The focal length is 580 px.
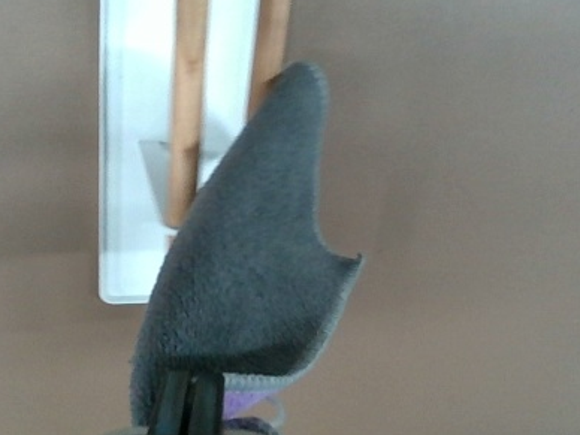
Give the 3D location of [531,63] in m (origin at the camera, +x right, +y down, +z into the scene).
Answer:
(0.175, -0.113, 0.440)

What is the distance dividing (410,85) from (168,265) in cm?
27.6

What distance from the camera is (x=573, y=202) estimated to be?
1.667ft

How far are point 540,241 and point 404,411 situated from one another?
0.650 ft

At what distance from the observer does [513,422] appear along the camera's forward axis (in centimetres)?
61.0

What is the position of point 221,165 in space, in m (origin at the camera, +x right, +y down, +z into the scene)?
(-0.028, -0.021, 0.236)

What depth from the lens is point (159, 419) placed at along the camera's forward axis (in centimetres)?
13.3

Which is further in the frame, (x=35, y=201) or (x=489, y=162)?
(x=489, y=162)

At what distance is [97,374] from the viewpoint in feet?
1.463

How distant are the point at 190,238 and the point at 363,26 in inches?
9.62

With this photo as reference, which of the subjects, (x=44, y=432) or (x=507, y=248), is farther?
(x=507, y=248)

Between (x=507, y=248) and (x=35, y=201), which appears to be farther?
(x=507, y=248)

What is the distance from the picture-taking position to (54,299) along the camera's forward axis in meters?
0.408

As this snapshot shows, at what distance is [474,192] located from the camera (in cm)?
47.4

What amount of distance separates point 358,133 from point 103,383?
0.909 feet

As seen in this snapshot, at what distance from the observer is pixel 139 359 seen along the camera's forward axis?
0.175m

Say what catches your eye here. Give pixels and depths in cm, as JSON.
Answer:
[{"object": "towel", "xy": [248, 247], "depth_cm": 20.8}]

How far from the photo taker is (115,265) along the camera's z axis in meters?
0.408
